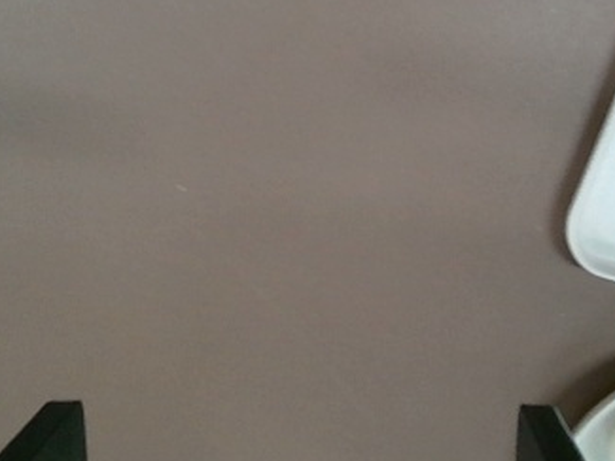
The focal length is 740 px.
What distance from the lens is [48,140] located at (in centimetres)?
41.5

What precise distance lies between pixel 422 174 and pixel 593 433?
21.0 centimetres

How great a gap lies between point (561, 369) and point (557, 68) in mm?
195

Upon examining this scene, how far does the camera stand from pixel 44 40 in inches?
15.60

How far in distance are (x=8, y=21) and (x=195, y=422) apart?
0.864ft

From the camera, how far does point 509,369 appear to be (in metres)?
0.472

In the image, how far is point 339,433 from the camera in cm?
48.3

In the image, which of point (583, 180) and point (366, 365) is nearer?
point (583, 180)

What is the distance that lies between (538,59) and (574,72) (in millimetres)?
23

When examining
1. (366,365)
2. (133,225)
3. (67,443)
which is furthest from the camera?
(366,365)

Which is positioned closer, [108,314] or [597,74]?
[597,74]

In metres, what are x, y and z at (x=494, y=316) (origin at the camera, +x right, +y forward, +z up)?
(0.118, 0.459, -0.054)

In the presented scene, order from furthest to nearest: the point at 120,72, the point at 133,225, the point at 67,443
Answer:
the point at 133,225, the point at 120,72, the point at 67,443

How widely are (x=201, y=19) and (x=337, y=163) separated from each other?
0.111 meters

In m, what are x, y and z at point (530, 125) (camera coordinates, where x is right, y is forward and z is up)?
(0.131, 0.419, 0.061)

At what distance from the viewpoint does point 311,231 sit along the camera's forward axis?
0.437m

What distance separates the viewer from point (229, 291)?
44.8 centimetres

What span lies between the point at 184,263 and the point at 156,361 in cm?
6.7

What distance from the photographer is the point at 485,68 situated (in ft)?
1.335

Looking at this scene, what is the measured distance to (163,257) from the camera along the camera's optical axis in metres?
0.440

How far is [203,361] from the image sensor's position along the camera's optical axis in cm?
46.3

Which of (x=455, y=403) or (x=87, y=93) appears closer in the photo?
(x=87, y=93)

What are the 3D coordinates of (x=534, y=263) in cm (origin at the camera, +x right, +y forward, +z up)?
(14.0, 44.8, -2.0)
